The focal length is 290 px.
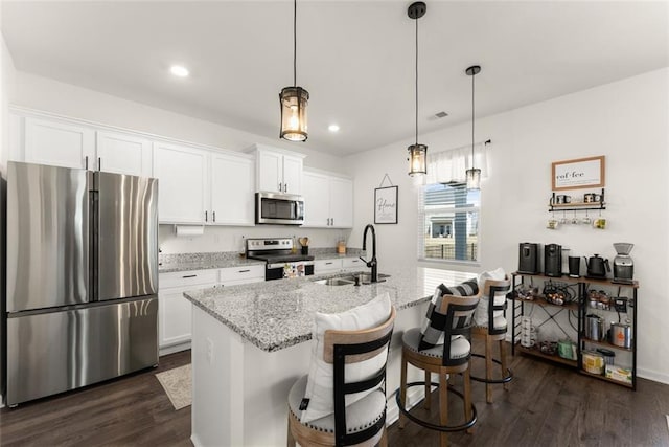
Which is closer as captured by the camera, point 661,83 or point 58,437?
point 58,437

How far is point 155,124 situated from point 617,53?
4615 millimetres

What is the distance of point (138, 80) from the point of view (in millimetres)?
2818

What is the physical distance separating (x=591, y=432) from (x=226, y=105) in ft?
14.1

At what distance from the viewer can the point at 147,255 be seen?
2.75m

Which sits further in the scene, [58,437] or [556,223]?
[556,223]

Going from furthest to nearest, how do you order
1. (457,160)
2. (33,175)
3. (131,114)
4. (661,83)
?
(457,160), (131,114), (661,83), (33,175)

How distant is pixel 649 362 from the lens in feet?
8.77

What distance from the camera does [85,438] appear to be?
1.88 m

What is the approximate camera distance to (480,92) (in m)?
3.06

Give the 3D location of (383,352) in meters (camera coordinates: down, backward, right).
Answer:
(0.52, -1.19, 0.20)

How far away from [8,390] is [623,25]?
5143 mm

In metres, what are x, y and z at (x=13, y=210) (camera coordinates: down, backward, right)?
(-0.09, -2.16, -2.38)

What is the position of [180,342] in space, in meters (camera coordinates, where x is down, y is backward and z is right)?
(1.29, -3.16, -1.67)

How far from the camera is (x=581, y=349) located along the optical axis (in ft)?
9.11

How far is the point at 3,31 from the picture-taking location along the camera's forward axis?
2.16 meters

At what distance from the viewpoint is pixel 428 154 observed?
4309mm

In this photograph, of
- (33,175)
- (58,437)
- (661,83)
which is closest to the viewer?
(58,437)

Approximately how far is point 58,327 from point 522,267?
14.3ft

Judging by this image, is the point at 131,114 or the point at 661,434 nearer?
the point at 661,434

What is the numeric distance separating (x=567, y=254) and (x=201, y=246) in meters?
4.31

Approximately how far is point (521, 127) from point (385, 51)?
2110 millimetres

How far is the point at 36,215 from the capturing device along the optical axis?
2.23 meters
